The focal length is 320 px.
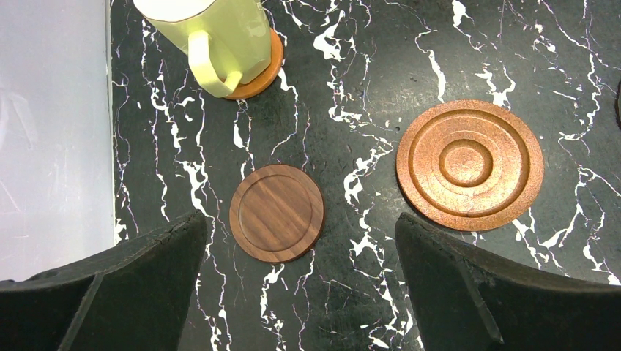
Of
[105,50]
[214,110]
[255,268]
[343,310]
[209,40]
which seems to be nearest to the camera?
[209,40]

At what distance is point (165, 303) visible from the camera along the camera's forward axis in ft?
0.344

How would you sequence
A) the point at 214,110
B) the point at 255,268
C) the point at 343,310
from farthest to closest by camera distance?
the point at 214,110 → the point at 255,268 → the point at 343,310

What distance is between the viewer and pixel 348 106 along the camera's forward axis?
0.979ft

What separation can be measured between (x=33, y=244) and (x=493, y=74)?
44.0 cm

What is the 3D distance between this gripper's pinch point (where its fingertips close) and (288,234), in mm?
133

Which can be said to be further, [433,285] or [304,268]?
[304,268]

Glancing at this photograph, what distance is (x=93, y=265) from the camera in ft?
0.270

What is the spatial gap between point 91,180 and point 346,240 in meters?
0.287

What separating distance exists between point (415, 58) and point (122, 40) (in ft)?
1.132

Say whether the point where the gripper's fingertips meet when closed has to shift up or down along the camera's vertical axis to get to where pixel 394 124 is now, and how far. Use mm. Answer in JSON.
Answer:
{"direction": "up", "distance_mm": 66}

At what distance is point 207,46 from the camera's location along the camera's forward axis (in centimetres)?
22.1

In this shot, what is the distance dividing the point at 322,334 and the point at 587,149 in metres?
0.256

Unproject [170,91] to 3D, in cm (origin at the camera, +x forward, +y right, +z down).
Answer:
(35.1, -15.0, -9.7)

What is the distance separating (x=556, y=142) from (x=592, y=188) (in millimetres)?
42

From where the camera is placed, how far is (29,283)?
0.206 ft

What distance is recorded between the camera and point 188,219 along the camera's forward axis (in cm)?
12.8

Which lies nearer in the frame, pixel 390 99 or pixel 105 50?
pixel 390 99

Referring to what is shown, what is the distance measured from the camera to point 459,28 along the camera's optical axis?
29.1cm

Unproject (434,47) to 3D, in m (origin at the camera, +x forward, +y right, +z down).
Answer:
(0.292, 0.121, -0.122)

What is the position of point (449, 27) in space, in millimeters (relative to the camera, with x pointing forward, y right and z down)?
(293, 135, -142)

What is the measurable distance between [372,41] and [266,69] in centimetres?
10.8

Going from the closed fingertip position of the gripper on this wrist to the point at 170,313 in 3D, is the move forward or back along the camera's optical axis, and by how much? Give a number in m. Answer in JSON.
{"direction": "back", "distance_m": 0.040}

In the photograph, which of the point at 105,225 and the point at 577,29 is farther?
the point at 105,225

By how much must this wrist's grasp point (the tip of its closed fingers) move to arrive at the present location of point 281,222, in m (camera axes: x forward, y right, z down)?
(0.132, -0.018, 0.021)

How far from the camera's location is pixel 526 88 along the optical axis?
0.265 m

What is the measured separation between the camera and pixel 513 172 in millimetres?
244
